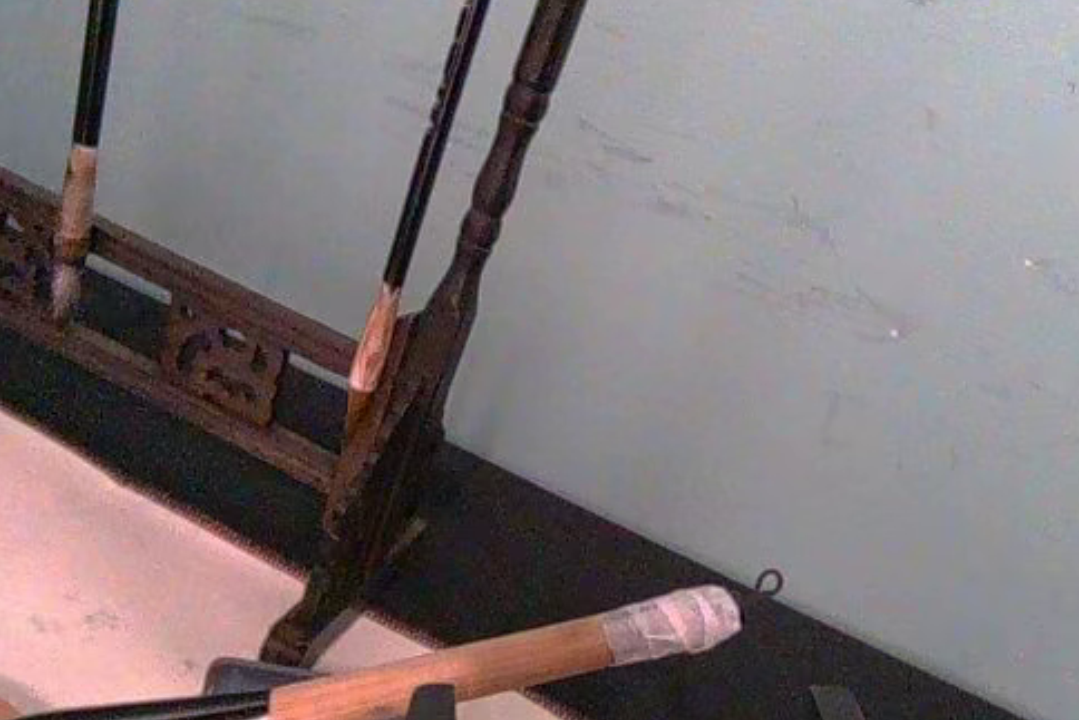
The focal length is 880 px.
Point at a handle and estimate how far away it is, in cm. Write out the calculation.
Location: (683, 623)
Endpoints: (271, 713), (739, 610)
Apparent span = √((739 − 271)² + (713 − 610)²) = 479 px
Actual span ≈ 11.5 cm
Depth = focal length × actual span ÷ apparent span = 880 × 11.5 ÷ 479 = 21.1 cm
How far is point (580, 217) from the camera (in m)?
0.432
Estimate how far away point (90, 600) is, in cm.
30.2
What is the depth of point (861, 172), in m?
0.390
